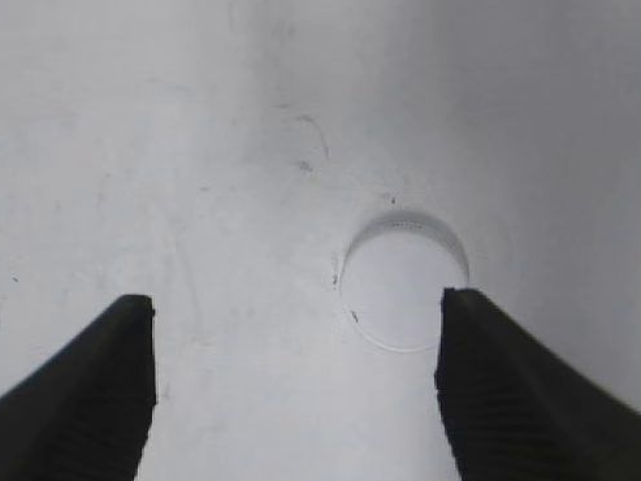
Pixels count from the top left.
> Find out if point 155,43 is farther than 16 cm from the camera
Yes.
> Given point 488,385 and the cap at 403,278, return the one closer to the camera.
point 488,385
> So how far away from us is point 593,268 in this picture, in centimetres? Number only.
19.4
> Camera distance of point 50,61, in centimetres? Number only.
20.5
